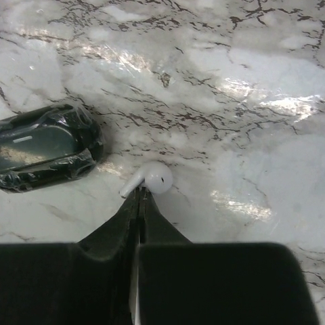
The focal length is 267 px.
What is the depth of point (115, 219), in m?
0.103
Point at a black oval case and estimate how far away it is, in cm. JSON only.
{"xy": [39, 147], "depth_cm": 12.6}
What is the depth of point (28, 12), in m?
0.135
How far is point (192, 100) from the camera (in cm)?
13.7
